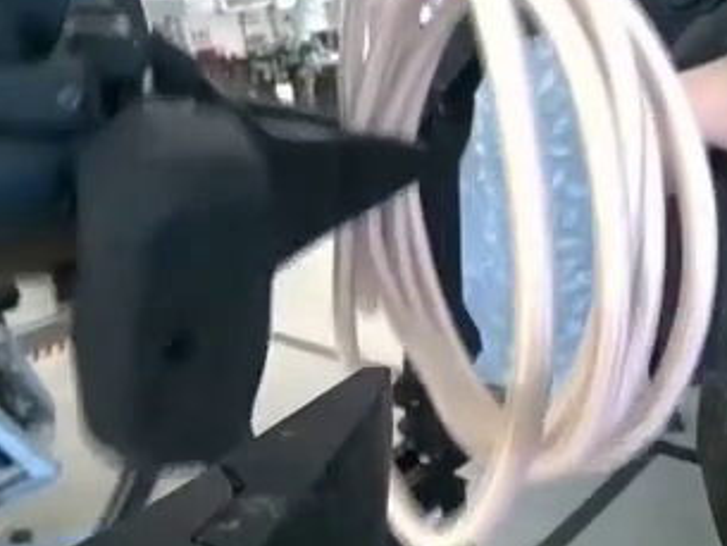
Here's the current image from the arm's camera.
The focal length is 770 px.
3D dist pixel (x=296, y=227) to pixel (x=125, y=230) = 9.4 cm.
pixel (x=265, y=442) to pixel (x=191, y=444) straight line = 7.3 cm.
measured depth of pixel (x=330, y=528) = 7.5 cm.
